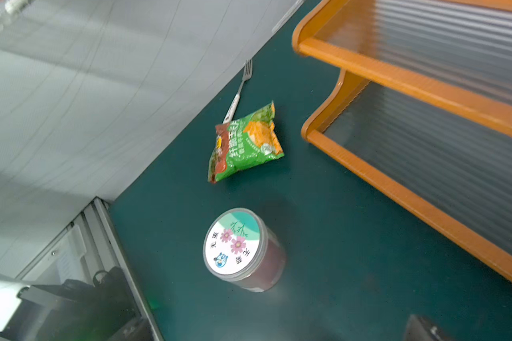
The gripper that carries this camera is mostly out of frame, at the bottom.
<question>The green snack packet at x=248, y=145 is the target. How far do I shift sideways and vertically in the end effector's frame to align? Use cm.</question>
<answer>left by 5.0 centimetres / down by 6.9 centimetres</answer>
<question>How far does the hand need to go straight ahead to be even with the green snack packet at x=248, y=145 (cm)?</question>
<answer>38.9 centimetres</answer>
